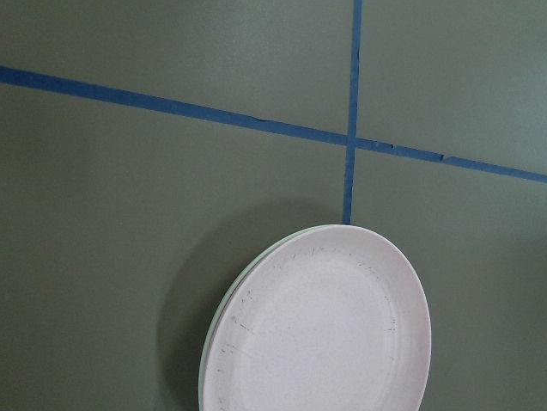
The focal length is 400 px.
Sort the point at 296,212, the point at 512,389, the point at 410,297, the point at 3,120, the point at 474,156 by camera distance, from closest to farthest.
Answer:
1. the point at 3,120
2. the point at 296,212
3. the point at 410,297
4. the point at 474,156
5. the point at 512,389

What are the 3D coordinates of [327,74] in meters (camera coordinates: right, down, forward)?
(0.048, -0.117, 0.357)

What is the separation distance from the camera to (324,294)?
339 mm

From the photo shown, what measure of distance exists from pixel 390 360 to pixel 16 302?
12.10 inches

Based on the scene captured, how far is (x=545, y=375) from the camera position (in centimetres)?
52.9

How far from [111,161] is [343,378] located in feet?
0.858

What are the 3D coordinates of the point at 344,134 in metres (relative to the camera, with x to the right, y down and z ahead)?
(0.065, -0.065, 0.366)

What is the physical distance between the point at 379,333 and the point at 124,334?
22.3 centimetres

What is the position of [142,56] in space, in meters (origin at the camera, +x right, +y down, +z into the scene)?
(-0.092, -0.105, 0.282)

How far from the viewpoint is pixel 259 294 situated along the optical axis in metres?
0.307

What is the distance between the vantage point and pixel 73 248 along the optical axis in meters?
0.262

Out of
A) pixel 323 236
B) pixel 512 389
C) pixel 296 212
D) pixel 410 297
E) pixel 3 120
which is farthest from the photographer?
pixel 512 389

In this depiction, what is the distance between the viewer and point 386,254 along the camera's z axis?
0.351 m

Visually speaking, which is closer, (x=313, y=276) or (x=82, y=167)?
(x=82, y=167)

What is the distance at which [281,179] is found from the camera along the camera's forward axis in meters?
0.335

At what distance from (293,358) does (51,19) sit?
299 mm

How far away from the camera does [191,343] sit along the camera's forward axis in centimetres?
29.9

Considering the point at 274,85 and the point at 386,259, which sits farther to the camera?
the point at 386,259

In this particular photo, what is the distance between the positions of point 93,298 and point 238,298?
3.86 inches

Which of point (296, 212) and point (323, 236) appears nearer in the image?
point (323, 236)

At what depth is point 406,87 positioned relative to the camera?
403 millimetres

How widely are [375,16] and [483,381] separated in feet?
1.387

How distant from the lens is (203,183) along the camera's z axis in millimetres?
303
